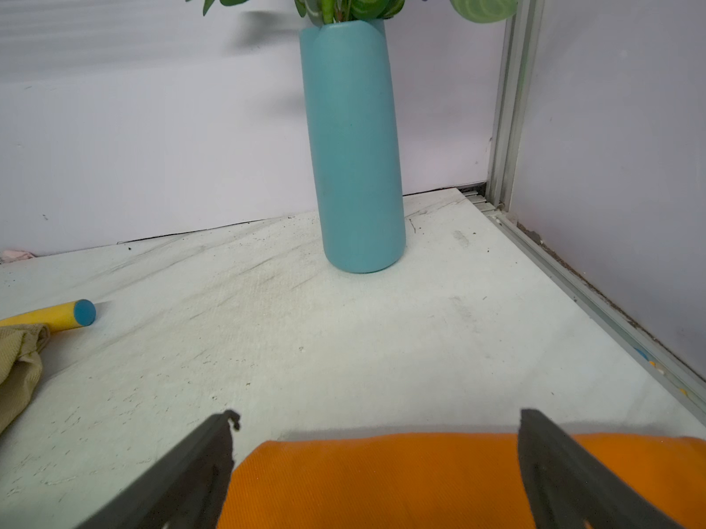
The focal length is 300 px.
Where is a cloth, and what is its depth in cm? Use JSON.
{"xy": [410, 480], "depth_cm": 15.4}
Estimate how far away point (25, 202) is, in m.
0.405
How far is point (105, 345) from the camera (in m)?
0.290
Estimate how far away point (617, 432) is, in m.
0.195
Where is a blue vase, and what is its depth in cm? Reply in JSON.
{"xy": [351, 122], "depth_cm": 27.2}
